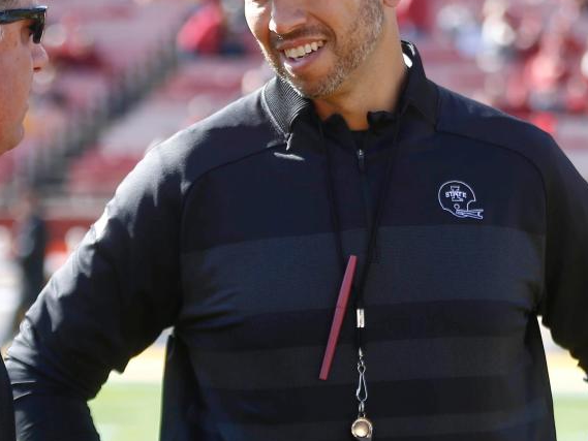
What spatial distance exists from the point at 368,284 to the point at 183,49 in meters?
23.9

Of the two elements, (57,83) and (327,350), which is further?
(57,83)

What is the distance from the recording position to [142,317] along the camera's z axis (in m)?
3.20

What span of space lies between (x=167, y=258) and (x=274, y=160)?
26 cm

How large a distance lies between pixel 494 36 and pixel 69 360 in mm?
21380

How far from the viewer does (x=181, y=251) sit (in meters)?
3.12

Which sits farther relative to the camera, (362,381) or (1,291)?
(1,291)

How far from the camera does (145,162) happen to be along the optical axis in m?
3.20

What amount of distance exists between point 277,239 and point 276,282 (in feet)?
0.26

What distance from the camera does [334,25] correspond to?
312cm

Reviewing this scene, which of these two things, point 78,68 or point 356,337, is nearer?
point 356,337

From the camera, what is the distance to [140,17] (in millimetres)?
28023

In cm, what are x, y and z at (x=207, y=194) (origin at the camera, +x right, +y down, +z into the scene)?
(-15, -5, 310)

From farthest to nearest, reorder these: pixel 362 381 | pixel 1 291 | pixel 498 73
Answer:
pixel 498 73 → pixel 1 291 → pixel 362 381

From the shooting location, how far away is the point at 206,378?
3.07 meters

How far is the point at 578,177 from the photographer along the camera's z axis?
3.26 meters

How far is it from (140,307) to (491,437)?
0.67m

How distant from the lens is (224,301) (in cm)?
303

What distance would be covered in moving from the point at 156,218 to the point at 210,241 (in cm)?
11

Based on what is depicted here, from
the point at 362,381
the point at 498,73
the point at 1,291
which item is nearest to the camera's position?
the point at 362,381

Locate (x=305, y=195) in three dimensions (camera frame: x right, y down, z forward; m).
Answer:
(0.02, -0.04, 3.07)

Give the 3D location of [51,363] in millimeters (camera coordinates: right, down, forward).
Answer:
(-440, 258, 3208)

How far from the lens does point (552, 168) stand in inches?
126
